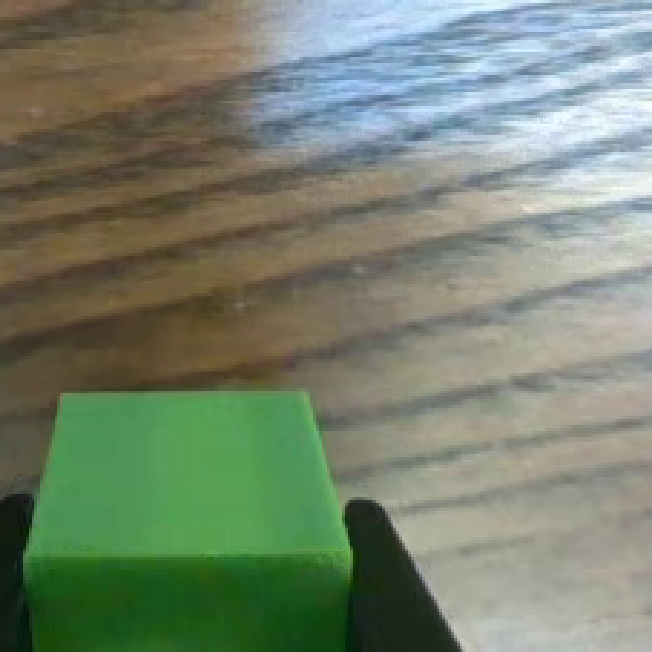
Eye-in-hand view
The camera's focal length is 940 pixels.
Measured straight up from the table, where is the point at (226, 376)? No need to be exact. about 0 millimetres
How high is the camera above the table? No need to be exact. about 99 millimetres
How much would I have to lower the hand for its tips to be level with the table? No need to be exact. about 16 millimetres
